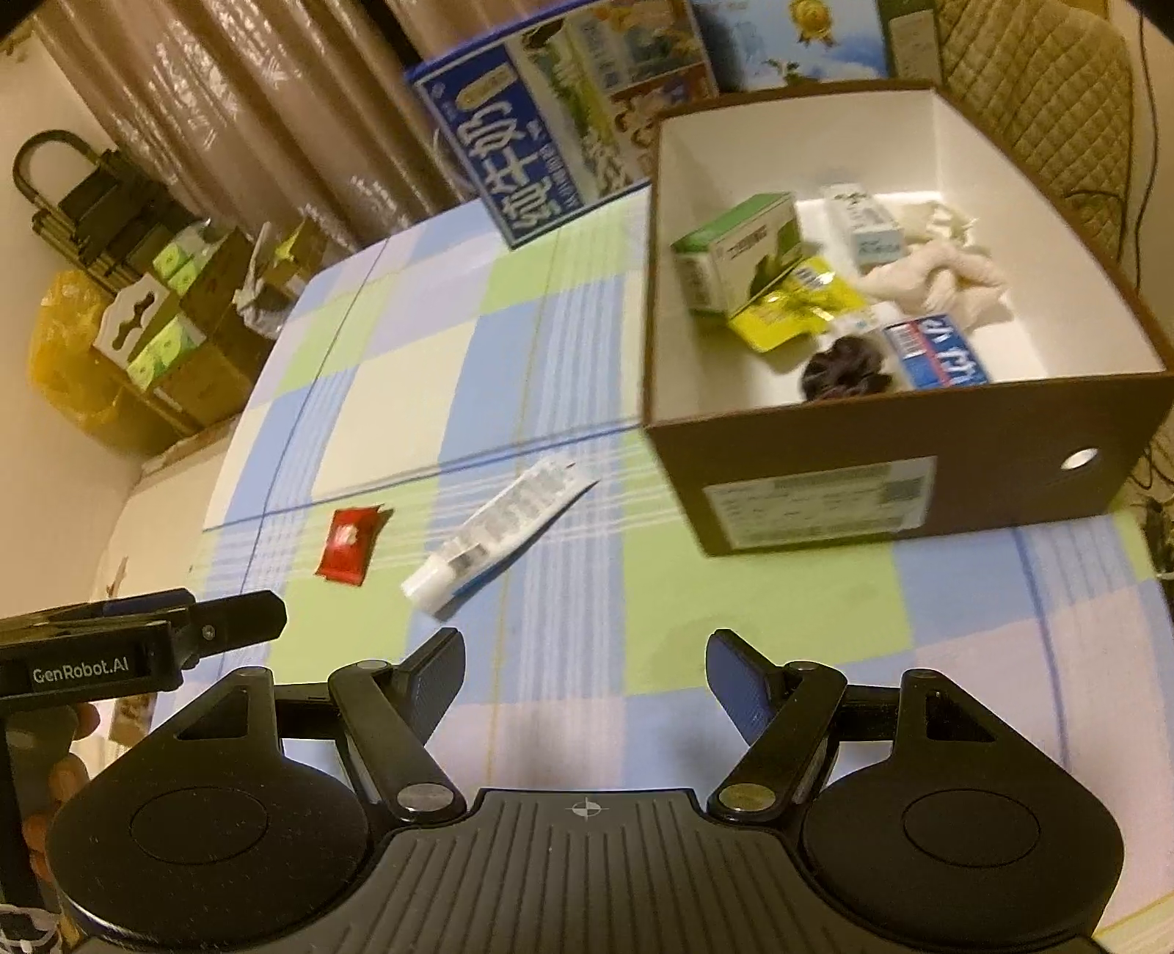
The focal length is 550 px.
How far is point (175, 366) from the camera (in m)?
1.02
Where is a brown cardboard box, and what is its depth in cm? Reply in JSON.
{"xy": [910, 434], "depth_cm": 18.3}
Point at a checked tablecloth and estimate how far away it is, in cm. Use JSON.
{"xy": [587, 601], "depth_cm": 31.1}
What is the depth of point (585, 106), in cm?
43.0
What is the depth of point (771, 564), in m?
0.28
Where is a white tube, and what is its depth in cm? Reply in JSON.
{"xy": [499, 533], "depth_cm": 34.7}
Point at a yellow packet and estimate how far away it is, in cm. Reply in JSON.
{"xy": [795, 304], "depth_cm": 33.6}
